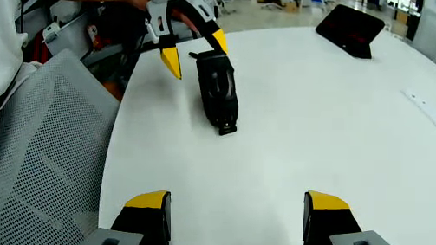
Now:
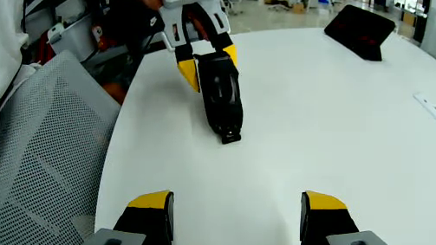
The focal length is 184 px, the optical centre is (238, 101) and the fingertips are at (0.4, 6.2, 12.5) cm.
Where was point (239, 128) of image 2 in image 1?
[235, 119]
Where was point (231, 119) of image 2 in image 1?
[227, 112]
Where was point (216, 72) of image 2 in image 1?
[213, 68]
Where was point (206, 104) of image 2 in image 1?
[204, 98]
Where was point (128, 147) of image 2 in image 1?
[128, 143]
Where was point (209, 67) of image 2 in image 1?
[207, 64]
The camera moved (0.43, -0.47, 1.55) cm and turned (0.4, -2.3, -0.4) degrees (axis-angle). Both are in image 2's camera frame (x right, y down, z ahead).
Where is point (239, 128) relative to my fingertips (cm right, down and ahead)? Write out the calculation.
In image 1: (235, 119)
Lens distortion: small
With the camera's turn undone = (235, 119) rotated by (-0.4, 2.3, 0.4) degrees = (242, 120)
Parallax in y = 120 - 128 = -8 px, too small to triangulate
Depth: about 22.3 cm
Right of the camera = (x - centre x) * depth / focal length = (239 - 238) * 22.3 / 184 = 0.1 cm
Down from the camera = (y - centre y) * depth / focal length = (128 - 101) * 22.3 / 184 = 3.3 cm
From the fingertips = (right, down, depth) - fingertips = (0.1, 3.3, 22.3) - (0.4, 6.2, 12.5) = (-0.3, -2.9, 9.8) cm
Between the fingers? no
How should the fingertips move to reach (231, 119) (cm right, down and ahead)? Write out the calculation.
In image 1: (227, 112)
Lens distortion: small
With the camera's turn undone = (227, 112) rotated by (-0.4, 2.3, 0.4) degrees = (234, 113)
Parallax in y = 113 - 119 = -6 px, too small to triangulate
Depth: about 21.7 cm
Right of the camera = (x - centre x) * depth / focal length = (231 - 238) * 21.7 / 184 = -0.8 cm
Down from the camera = (y - centre y) * depth / focal length = (119 - 101) * 21.7 / 184 = 2.1 cm
From the fingertips = (right, down, depth) - fingertips = (-0.8, 2.1, 21.7) - (0.4, 6.2, 12.5) = (-1.2, -4.1, 9.2) cm
Between the fingers? no
